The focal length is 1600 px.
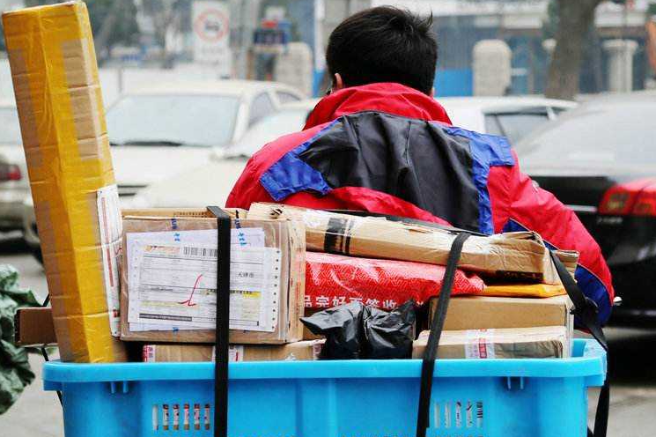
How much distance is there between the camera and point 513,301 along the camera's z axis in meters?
2.37

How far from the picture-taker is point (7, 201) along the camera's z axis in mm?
15522

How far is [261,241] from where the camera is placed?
2316mm

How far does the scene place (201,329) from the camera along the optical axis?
2.30 metres

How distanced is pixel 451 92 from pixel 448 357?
59186 millimetres

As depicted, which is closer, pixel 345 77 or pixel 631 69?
pixel 345 77

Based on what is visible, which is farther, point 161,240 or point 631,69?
point 631,69

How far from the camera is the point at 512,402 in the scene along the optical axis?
2245 mm

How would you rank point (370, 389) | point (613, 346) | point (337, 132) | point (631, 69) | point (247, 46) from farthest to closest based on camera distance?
point (631, 69) > point (247, 46) > point (613, 346) > point (337, 132) > point (370, 389)

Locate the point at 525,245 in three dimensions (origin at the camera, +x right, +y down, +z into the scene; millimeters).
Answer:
(303, 41, 2449)

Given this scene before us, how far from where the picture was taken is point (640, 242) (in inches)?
337

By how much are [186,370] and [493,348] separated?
0.43 m

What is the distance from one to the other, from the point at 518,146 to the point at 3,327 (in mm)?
6045

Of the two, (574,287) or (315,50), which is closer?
(574,287)

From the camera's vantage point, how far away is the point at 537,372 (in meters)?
2.22

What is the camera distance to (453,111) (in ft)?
37.3

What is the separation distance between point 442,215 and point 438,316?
1.65 ft

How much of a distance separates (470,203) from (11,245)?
47.9ft

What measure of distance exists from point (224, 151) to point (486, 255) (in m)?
10.8

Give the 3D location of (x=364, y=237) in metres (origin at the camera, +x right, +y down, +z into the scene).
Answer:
(0.06, 0.03, 2.47)

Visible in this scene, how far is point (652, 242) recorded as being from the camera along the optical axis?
337 inches

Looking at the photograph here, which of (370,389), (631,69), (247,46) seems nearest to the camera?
(370,389)

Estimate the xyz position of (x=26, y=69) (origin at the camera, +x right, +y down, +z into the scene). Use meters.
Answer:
(-0.43, -0.21, 2.32)
